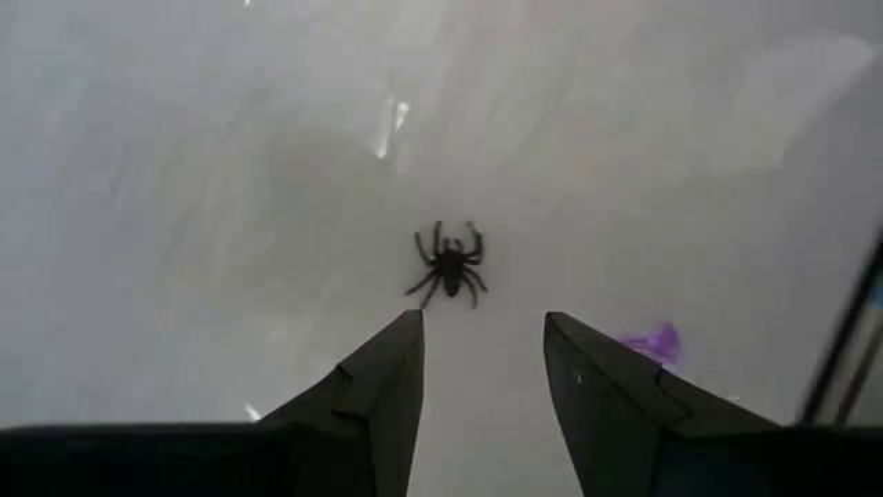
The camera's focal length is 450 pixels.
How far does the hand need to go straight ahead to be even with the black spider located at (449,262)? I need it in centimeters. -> 5.2
